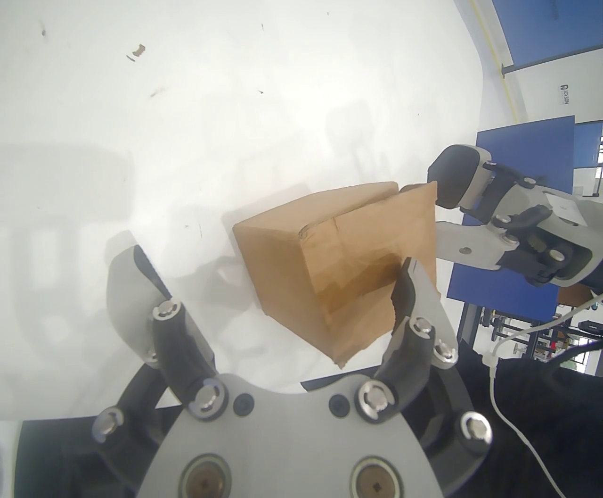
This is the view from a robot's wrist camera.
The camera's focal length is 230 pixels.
The surface at x=188, y=265 has a depth from the camera of 14.5 cm.
Judging by eye, the surface at x=445, y=90 is 33.0 cm from the camera.
The distance between the lens and the surface at x=382, y=199 is 11.8 cm.
The distance between the lens and the surface at x=450, y=117 is 34.7 cm.
